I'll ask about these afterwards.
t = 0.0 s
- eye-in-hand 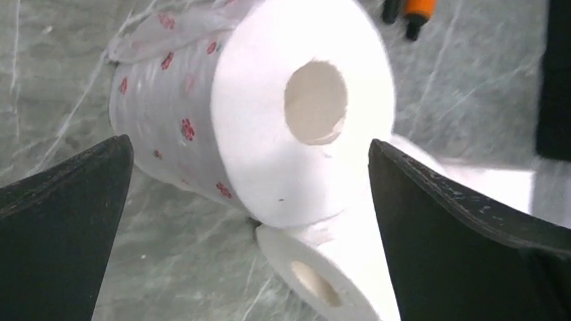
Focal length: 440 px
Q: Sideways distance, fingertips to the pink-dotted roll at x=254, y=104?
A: 0.001 m right
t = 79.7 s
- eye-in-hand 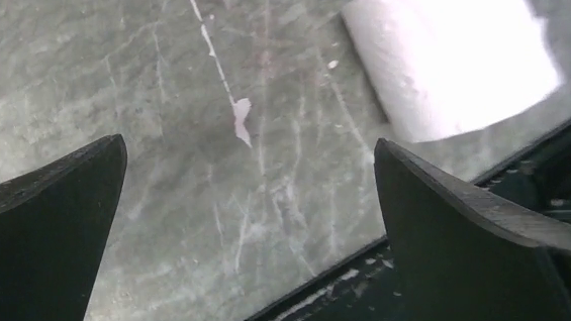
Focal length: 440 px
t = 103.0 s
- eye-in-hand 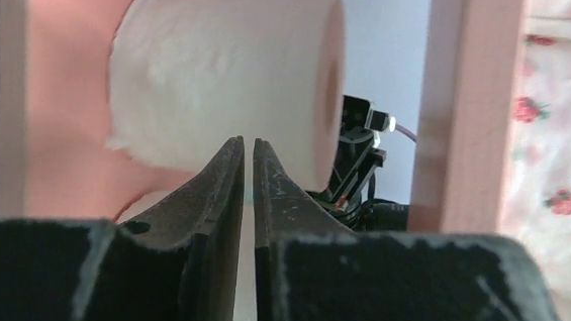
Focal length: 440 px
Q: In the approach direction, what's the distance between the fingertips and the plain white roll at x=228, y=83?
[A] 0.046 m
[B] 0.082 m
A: A
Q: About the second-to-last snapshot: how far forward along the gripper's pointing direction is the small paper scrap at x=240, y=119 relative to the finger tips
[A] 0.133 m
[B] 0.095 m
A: B
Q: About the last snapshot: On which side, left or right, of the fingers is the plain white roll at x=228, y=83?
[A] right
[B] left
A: B
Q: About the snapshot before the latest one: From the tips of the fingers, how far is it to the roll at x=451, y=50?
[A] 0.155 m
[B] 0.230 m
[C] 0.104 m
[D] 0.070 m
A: A
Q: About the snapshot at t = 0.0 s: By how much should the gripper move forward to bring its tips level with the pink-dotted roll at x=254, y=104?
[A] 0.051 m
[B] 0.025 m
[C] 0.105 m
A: B
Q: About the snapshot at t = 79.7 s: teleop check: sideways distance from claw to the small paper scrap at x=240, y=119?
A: 0.012 m left
